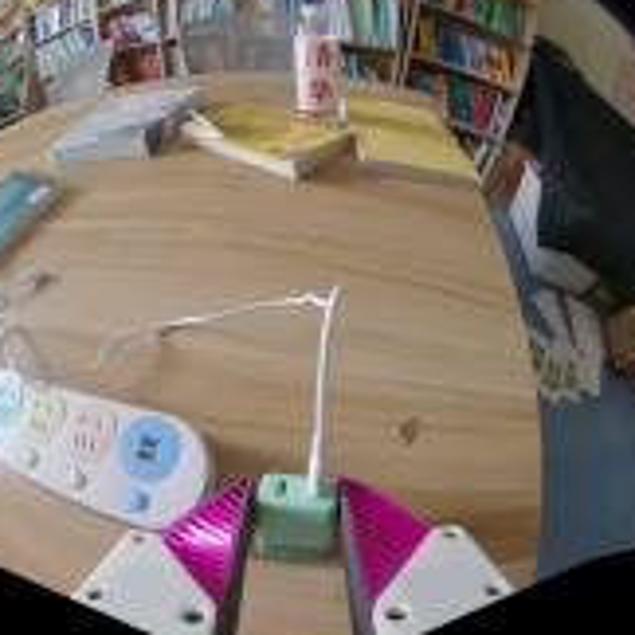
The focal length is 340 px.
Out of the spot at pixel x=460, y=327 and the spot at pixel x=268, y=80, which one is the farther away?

the spot at pixel x=268, y=80

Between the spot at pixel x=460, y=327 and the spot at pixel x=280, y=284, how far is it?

around 162 mm

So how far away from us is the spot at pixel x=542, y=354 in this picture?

around 1203 mm

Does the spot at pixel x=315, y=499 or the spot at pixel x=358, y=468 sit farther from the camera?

the spot at pixel x=358, y=468

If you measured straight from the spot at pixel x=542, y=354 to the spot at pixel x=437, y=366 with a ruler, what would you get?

around 1278 mm

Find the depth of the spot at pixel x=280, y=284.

around 292 mm

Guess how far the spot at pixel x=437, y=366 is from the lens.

around 260 mm

